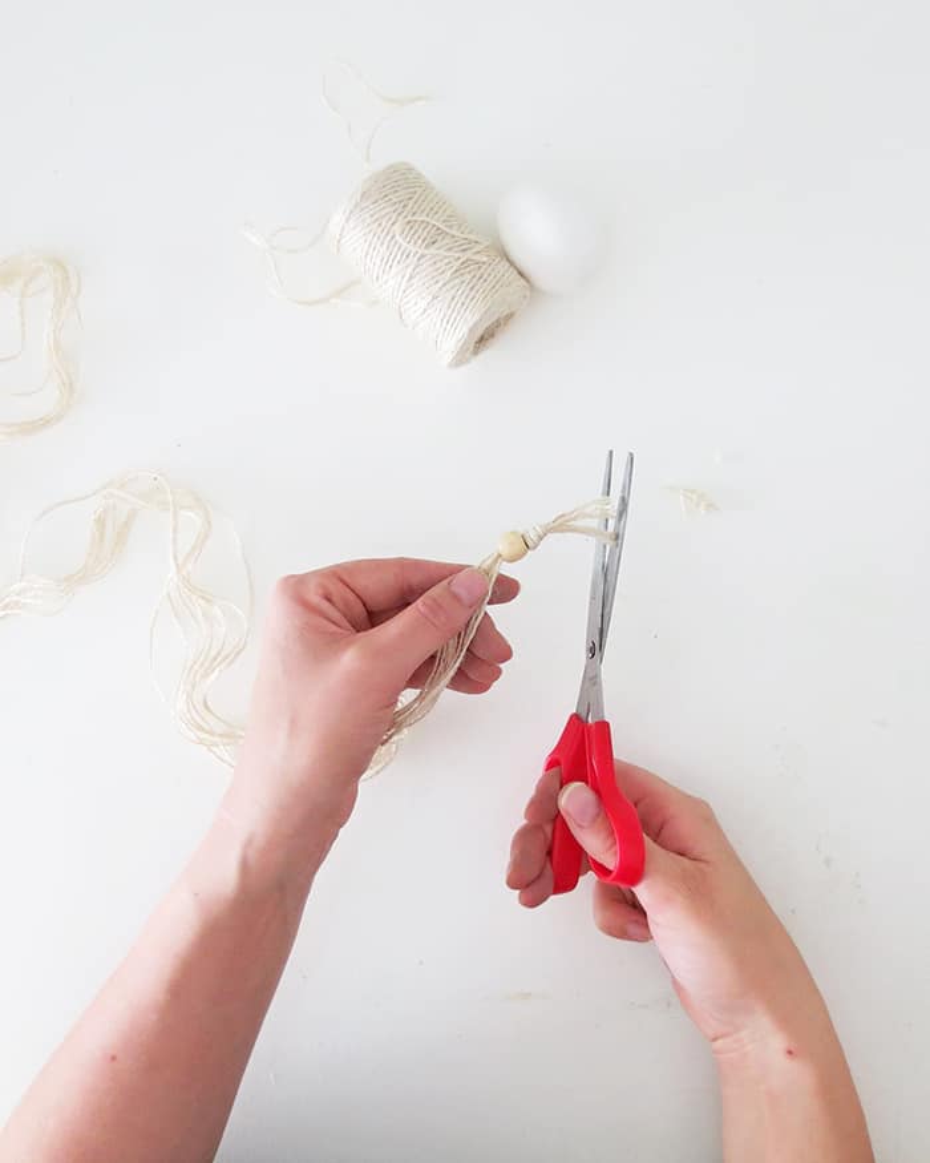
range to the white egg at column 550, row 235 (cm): 79.1
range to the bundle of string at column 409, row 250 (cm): 78.9
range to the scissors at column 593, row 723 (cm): 73.1
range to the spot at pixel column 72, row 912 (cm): 79.3
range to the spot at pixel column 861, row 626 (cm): 80.4
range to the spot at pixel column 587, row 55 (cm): 84.8
